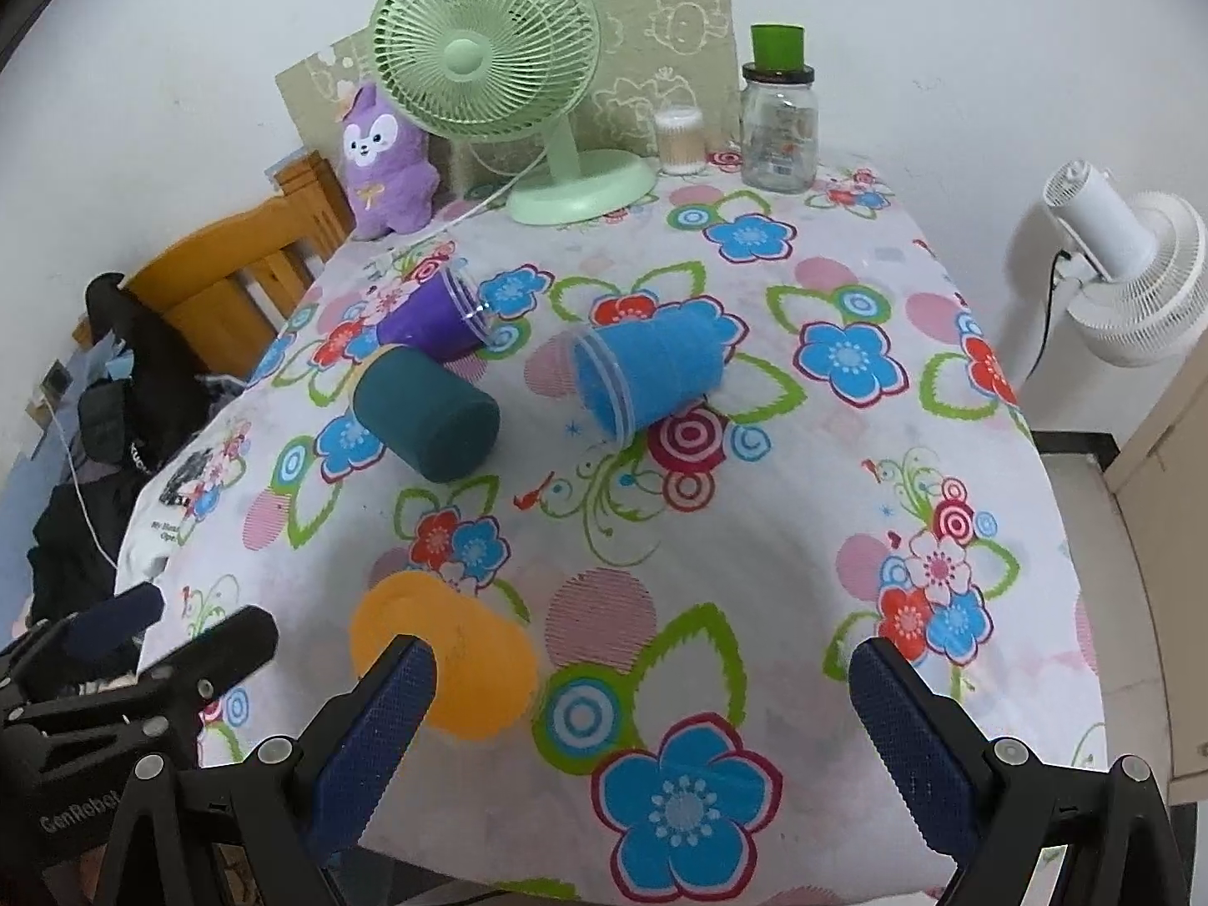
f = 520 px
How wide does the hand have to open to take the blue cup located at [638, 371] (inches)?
2.3 inches.
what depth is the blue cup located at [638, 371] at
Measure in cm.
26.8 centimeters.
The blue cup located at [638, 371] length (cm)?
9.6 centimeters.
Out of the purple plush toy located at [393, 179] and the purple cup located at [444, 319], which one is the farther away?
The purple plush toy.
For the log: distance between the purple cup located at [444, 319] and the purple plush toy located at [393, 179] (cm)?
33.4 centimeters.
